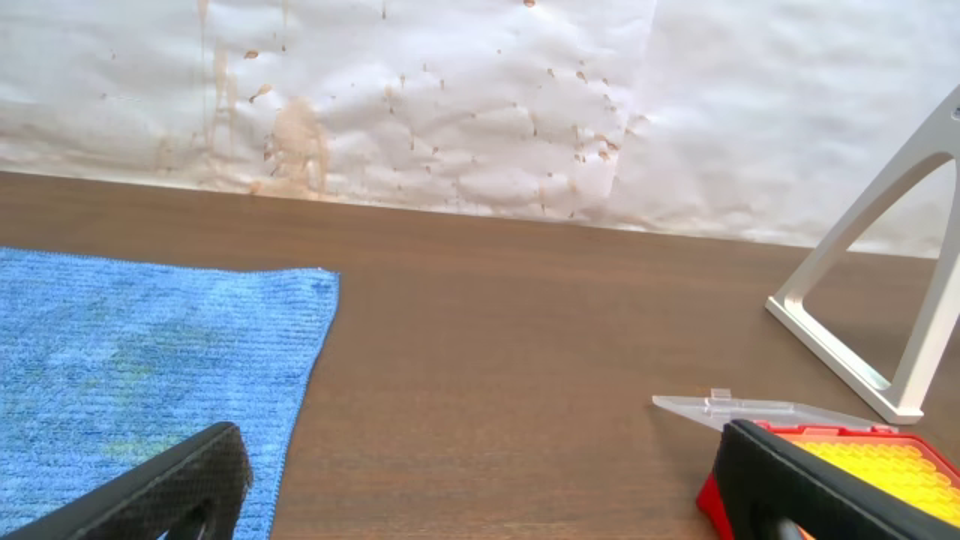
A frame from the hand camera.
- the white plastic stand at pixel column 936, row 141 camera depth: 36.7cm
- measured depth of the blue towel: 31.6cm
